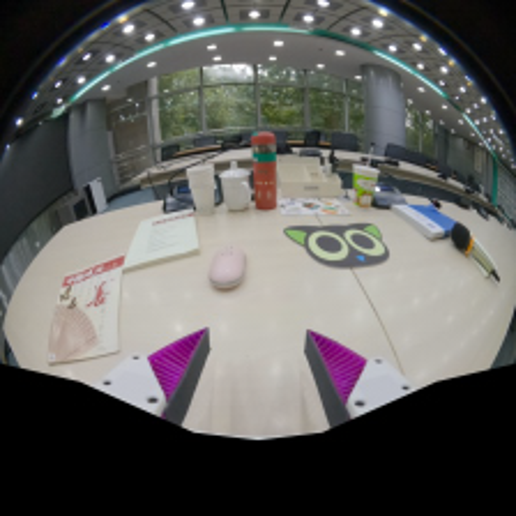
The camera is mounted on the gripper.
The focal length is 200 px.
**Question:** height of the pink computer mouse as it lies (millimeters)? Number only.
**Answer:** 28

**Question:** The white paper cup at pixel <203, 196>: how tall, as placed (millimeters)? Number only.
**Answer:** 79

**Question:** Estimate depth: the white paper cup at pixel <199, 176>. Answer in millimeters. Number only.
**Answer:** 489

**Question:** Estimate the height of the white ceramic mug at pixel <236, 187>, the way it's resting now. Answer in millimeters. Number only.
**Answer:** 123

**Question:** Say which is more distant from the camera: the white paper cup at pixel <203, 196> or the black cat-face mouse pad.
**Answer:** white paper cup

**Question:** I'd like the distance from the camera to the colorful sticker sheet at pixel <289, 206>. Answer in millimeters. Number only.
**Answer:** 590

